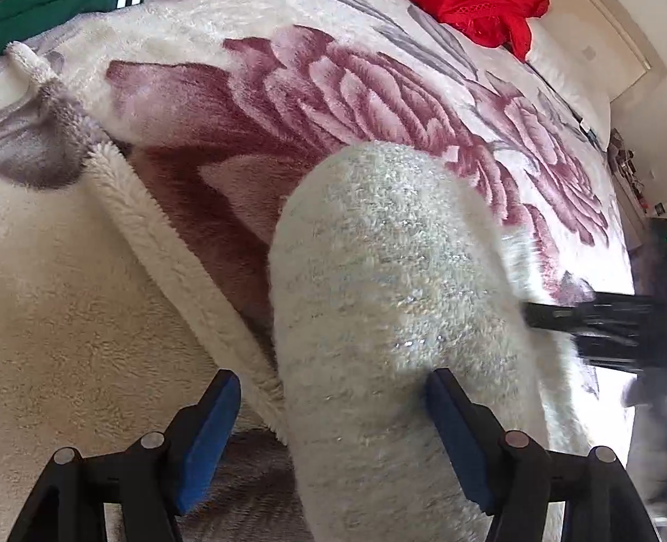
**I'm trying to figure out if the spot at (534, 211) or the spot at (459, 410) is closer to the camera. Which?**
the spot at (459, 410)

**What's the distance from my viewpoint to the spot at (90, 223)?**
160 millimeters

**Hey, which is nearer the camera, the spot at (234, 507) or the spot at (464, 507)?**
the spot at (464, 507)

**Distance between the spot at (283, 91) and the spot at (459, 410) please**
300 millimeters

